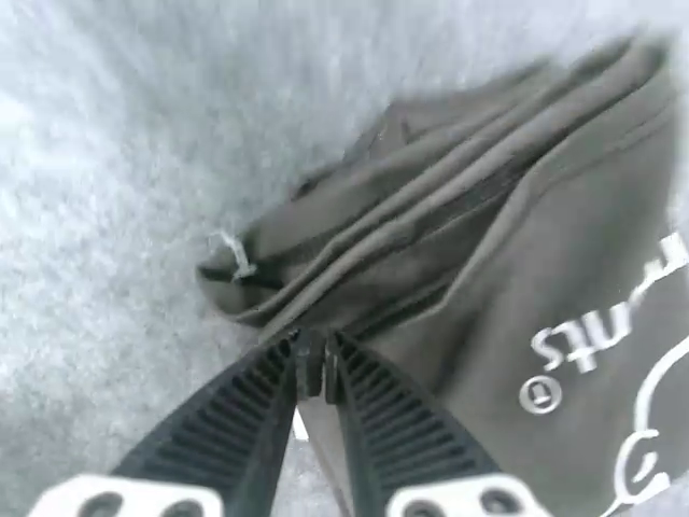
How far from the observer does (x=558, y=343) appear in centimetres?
17.0

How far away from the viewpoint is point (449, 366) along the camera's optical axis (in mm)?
171

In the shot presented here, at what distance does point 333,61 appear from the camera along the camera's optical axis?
164mm

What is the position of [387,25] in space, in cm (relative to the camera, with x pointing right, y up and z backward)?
(1.0, 7.8, -16.2)

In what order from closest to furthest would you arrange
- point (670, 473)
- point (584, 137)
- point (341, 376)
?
point (341, 376) → point (584, 137) → point (670, 473)

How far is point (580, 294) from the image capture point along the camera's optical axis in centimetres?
16.8

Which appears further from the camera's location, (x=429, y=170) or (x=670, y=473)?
(x=670, y=473)

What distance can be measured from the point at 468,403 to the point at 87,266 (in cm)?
14.4

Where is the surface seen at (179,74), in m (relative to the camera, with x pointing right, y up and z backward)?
(-0.058, 0.061, -0.162)

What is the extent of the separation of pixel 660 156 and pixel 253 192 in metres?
0.141

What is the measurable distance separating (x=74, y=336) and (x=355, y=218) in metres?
0.113

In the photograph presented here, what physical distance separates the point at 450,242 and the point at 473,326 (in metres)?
0.030

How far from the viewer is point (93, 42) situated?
157 millimetres

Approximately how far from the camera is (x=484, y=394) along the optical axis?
0.170 m

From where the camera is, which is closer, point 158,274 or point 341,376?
point 341,376

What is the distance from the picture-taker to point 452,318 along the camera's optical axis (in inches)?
6.66

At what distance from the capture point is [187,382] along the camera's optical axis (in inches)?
7.36

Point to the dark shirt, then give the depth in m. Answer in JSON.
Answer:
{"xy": [517, 280], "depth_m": 0.167}
